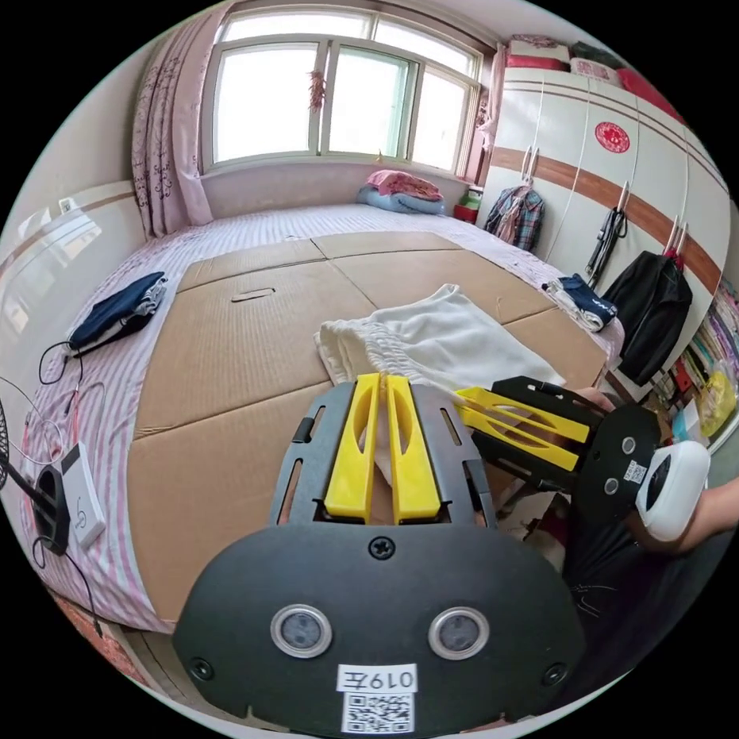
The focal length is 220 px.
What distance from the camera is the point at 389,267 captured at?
0.82 m

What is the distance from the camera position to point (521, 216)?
1.87m

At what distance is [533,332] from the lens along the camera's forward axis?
0.60 meters

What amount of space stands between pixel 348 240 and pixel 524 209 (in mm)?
2352

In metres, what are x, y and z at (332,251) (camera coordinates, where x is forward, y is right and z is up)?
(0.919, -0.165, 0.530)

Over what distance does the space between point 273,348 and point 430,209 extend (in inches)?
94.92

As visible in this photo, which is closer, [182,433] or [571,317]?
[182,433]

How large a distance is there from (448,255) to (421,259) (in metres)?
0.21

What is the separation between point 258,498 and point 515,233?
3100 millimetres

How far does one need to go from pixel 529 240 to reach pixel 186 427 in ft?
10.21

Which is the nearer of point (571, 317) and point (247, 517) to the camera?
point (247, 517)

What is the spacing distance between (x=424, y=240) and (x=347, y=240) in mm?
456

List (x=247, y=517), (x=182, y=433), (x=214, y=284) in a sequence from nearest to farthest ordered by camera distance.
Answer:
(x=247, y=517) → (x=182, y=433) → (x=214, y=284)

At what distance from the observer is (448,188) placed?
2.52 metres

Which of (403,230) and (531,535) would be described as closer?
(531,535)

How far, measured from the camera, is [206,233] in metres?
1.30

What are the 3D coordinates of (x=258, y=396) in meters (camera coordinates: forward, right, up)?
(0.381, -0.204, -0.048)

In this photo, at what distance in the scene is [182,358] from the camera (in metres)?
0.42

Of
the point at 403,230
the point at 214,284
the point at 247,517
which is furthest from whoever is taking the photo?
the point at 403,230

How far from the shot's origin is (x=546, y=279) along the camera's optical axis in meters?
1.11

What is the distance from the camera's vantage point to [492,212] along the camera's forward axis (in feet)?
7.08

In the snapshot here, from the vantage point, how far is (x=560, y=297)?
0.85 m

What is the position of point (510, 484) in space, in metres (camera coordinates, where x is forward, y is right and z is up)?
(0.306, 0.241, -0.195)
